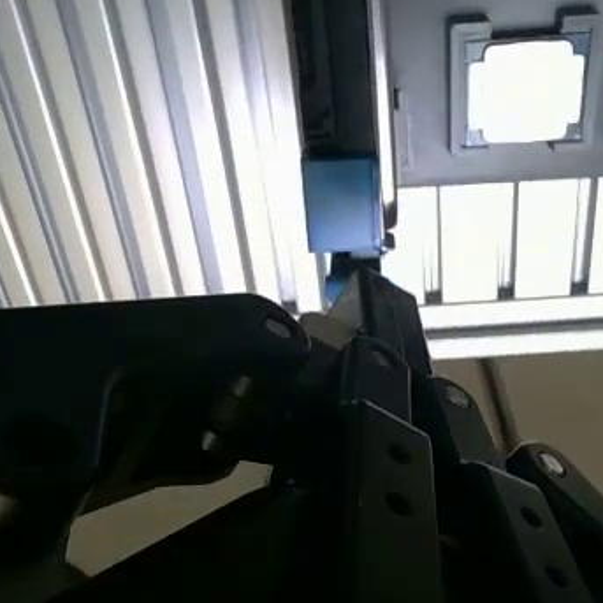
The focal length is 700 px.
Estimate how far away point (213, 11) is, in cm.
30.8
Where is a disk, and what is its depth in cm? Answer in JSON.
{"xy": [343, 206], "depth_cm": 18.9}
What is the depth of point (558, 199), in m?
0.350
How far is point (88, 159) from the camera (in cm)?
34.5
